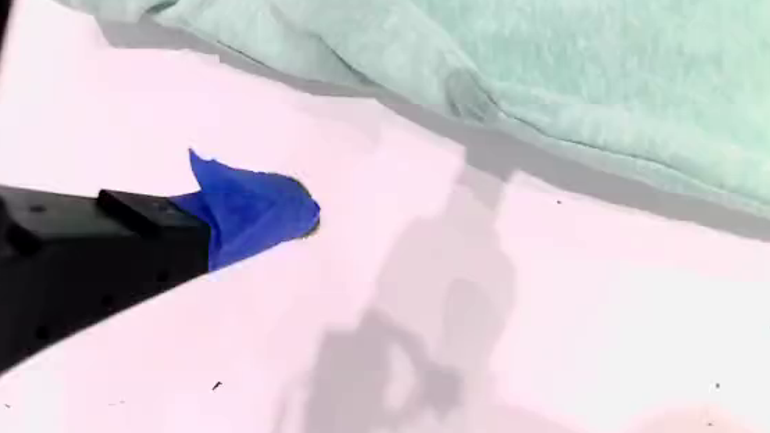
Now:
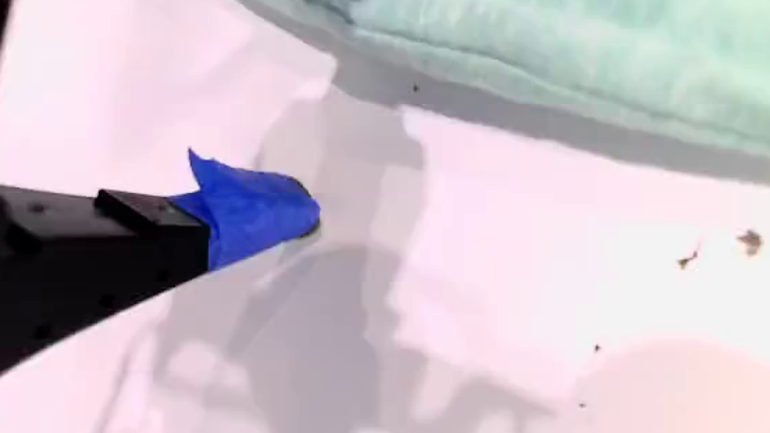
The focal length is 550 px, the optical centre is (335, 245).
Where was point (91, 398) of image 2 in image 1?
[263, 419]
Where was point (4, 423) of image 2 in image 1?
out of view
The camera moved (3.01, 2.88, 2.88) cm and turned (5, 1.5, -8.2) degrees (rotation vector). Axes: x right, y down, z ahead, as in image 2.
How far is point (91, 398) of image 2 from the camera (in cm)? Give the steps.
Match in image 1: (263, 419)
Lens distortion: small
Corrected for the turn = (263, 419) rotated by (-5, -1.5, 8.2) degrees = (217, 460)
Disparity in x = 217 − 91 = 126 px
Pixels from centre = 217 − 335 = -118 px
Depth = (focal length × move right − pixels from centre × move ahead) ÷ disparity = (550 × 3.01 − (-118) × 2.88) ÷ 126 = (1655.5 − (-339.84)) ÷ 126 = 1995.34 ÷ 126 = 15.8 cm
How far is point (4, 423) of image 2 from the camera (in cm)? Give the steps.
Match in image 1: out of view, so can't triangulate
Estimated depth ≈ 17.0 cm
